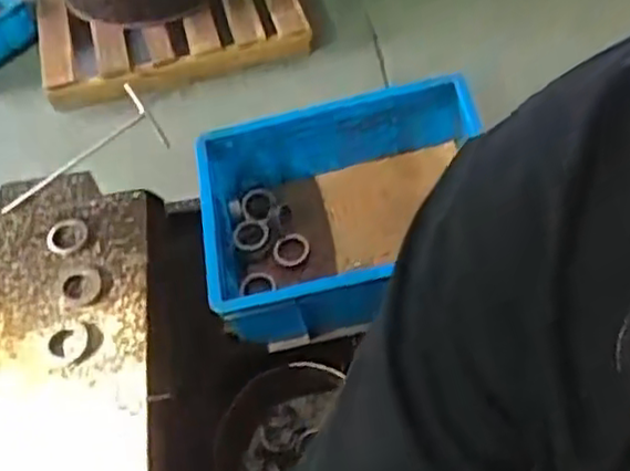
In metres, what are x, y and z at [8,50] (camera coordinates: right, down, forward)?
(-0.898, -0.543, 2.221)

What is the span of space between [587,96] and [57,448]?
61.4 centimetres

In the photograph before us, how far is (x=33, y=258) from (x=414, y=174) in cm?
45.1

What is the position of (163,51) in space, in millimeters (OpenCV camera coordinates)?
(-456, -555, 2269)

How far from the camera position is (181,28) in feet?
7.258

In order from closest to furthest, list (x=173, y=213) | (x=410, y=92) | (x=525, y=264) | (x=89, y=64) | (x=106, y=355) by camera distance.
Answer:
(x=525, y=264), (x=106, y=355), (x=410, y=92), (x=173, y=213), (x=89, y=64)

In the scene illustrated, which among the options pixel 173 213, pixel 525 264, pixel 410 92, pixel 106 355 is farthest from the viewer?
pixel 173 213

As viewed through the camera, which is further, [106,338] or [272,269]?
[272,269]

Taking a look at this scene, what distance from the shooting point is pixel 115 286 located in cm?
80.2

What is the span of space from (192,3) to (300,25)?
45.0 cm

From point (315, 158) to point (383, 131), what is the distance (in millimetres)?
94

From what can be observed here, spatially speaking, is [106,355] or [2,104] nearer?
[106,355]

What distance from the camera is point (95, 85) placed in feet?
7.121

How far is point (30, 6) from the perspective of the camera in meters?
2.261

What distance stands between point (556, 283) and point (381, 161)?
0.704 m

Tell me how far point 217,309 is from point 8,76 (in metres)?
1.688

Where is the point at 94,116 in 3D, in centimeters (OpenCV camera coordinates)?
(-74.0, -40.0, 253.5)

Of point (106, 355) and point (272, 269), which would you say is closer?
point (106, 355)

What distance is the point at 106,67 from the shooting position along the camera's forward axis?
2114mm

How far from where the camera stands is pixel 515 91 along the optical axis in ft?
6.647

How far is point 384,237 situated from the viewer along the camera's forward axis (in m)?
0.890

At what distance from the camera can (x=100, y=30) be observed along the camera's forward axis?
2112 millimetres

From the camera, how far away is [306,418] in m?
0.890
